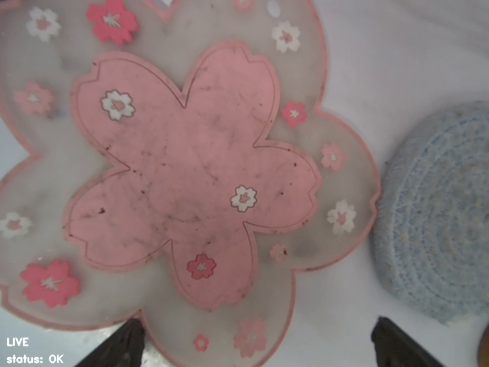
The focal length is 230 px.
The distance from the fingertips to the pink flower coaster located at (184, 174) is 7 cm.
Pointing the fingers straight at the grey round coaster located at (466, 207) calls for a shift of 11 cm to the right and 3 cm up.
